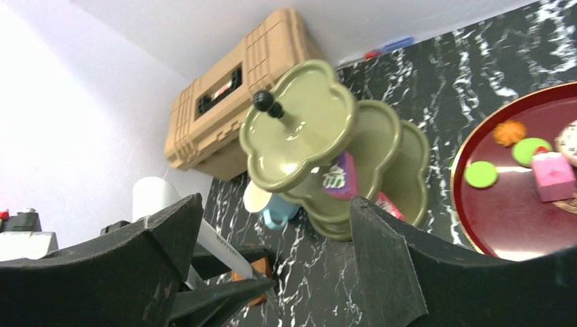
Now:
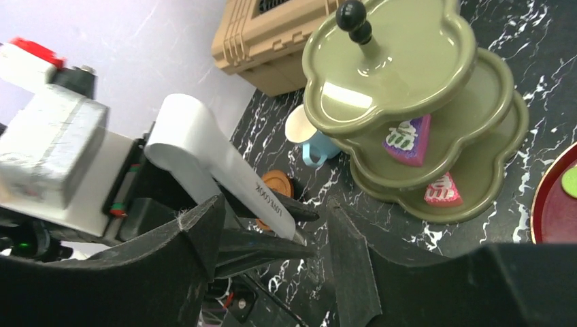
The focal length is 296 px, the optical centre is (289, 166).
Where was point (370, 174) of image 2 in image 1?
[321, 216]
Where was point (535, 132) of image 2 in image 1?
[436, 148]
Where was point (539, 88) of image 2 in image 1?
[427, 116]
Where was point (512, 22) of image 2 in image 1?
[392, 77]
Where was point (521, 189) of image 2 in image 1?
[443, 193]
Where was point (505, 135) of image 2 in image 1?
[417, 157]
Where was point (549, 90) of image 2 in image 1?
[434, 117]
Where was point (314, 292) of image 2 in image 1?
out of view
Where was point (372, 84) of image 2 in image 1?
[297, 144]
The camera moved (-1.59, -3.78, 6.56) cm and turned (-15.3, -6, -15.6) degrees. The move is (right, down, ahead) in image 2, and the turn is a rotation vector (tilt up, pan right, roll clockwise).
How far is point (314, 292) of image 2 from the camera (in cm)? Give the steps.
Match in image 1: out of view, so can't triangulate
Estimated depth ≈ 53.9 cm
